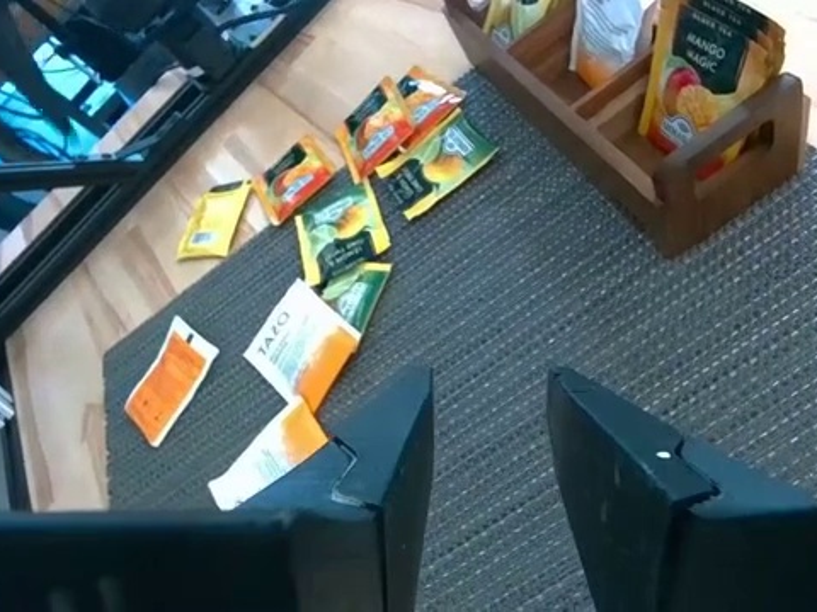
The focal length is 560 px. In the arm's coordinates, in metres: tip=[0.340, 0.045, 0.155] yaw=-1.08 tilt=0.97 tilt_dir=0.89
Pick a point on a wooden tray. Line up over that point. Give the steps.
Wooden tray: pixel (676, 204)
Spot straight below the gripper: (663, 510)
Error right in the image ≈ 0.035 m
Error up in the image ≈ 0.124 m
Image right, in the arm's axes = (cos(yaw), sin(yaw)) = (cos(-1.08), sin(-1.08)) = (0.471, -0.882)
Image up, in the arm's axes = (-sin(yaw), cos(yaw)) = (0.882, 0.471)
Move = error right * image right + error up * image up = 0.035 * (0.471, -0.882) + 0.124 * (0.882, 0.471) = (0.126, 0.028) m
Target = tip + move = (0.340, 0.045) + (0.126, 0.028) = (0.466, 0.073) m
Distance to move = sqrt(0.126^2 + 0.028^2) = 0.129 m
Lined up to begin with (within 0.02 m)? 0.129 >= 0.02, so no
